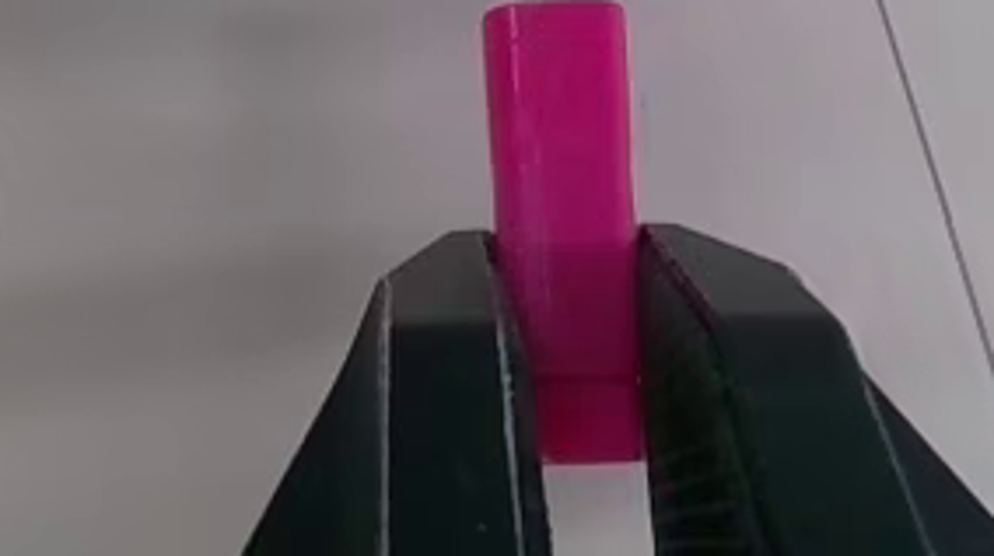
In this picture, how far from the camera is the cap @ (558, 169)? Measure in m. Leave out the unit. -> 0.098
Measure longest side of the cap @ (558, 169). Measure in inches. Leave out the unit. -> 1.3
